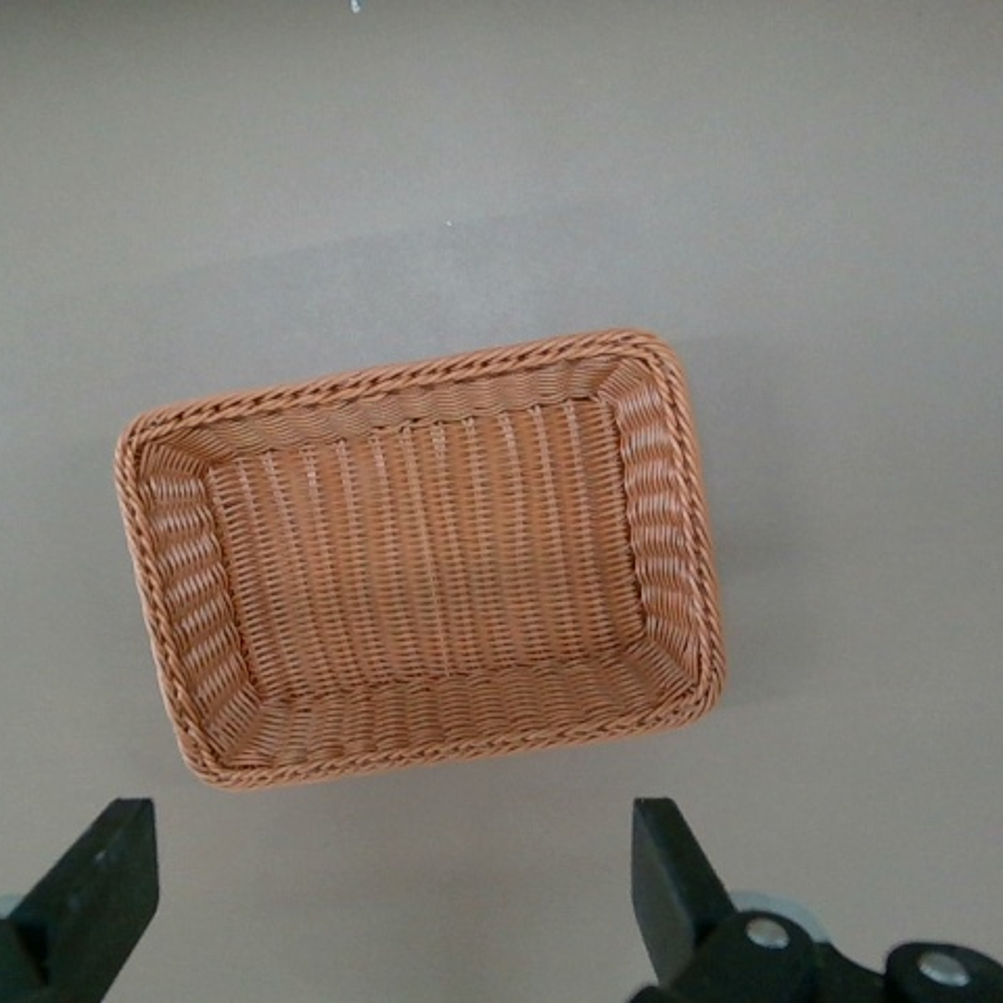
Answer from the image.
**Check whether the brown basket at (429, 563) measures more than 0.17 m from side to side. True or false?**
True

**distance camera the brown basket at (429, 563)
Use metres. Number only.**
0.543

